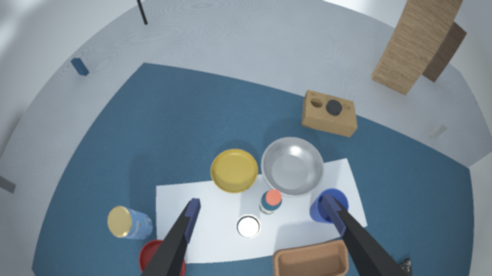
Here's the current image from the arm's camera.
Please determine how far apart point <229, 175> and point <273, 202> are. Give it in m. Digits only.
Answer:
0.175
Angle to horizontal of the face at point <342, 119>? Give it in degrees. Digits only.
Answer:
1
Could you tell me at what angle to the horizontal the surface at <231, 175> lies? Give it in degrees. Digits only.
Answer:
0
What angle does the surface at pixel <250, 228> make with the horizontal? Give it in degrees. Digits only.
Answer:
0
